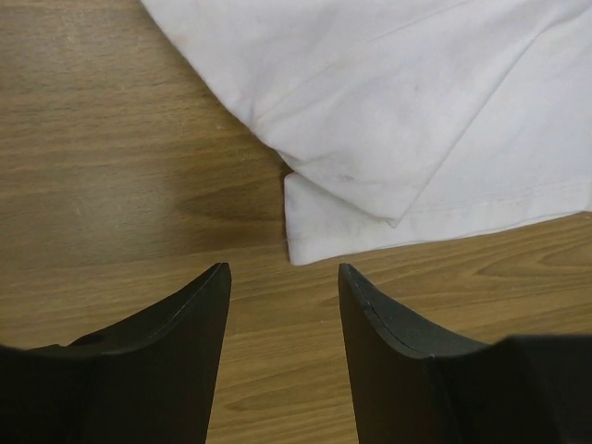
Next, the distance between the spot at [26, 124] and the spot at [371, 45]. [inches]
5.6 inches
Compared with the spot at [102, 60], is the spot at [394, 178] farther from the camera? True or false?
True
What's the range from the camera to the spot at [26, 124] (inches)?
5.5 inches
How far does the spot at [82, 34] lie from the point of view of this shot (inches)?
5.2 inches
